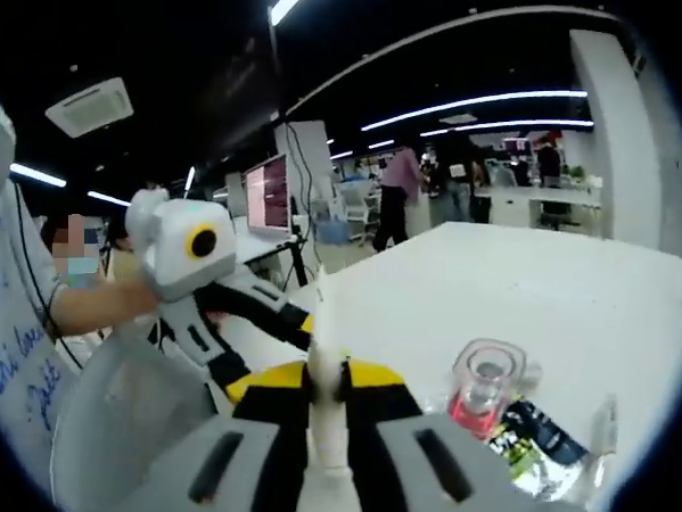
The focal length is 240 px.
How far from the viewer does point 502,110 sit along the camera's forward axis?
334.9 cm

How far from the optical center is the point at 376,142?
187.99 inches

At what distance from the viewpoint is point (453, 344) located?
331 mm

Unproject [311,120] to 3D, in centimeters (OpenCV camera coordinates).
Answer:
(-60.0, -288.0, 444.2)

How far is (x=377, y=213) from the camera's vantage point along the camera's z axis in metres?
3.415

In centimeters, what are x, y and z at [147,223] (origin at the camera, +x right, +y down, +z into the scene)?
(-13.7, -2.3, 12.8)

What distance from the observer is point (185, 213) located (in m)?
0.136

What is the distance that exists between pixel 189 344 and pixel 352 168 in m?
5.240

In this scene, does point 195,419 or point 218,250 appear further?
point 195,419

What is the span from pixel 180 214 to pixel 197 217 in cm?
1.3

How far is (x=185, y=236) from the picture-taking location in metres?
0.132

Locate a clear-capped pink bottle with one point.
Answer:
(486, 394)

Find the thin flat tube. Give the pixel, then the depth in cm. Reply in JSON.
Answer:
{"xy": [328, 421], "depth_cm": 9.9}

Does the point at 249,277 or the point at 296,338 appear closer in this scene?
the point at 296,338

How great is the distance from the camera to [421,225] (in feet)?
8.801

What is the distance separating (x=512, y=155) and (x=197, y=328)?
5.026m

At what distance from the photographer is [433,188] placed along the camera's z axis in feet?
7.295

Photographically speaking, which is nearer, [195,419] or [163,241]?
[163,241]

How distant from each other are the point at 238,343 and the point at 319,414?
0.395 meters
